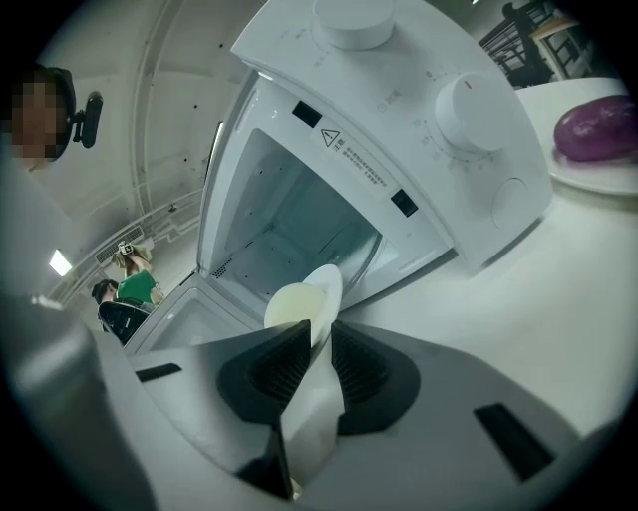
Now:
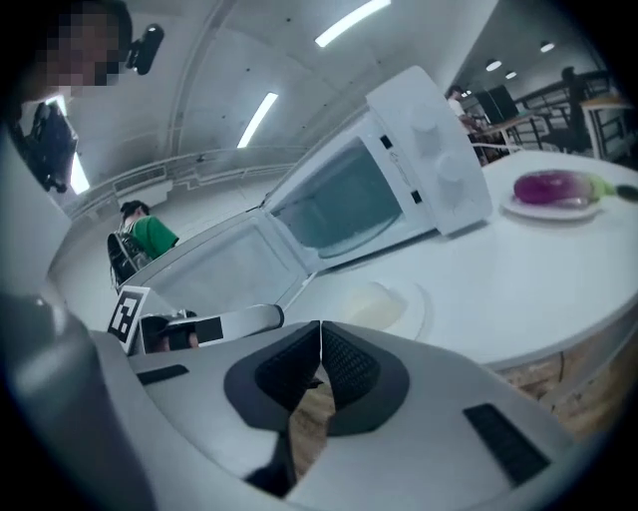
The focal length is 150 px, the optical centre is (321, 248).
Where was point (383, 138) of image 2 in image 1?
[298, 109]
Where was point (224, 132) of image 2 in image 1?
[191, 174]
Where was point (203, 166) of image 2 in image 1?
[179, 214]
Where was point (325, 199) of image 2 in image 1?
[287, 225]
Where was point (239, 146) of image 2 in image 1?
hidden
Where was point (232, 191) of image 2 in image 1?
hidden
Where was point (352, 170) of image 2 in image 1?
[305, 180]
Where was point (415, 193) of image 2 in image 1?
[399, 195]
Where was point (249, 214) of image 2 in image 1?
[185, 285]
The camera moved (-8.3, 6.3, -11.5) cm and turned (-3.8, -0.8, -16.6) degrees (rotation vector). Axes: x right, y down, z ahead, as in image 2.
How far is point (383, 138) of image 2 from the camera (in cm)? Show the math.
In image 1: (298, 109)
Lens distortion: too large to triangulate
Estimated depth ≈ 19.7 cm
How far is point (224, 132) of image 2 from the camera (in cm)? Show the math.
In image 1: (191, 174)
Lens distortion: too large to triangulate
Estimated depth ≈ 244.6 cm
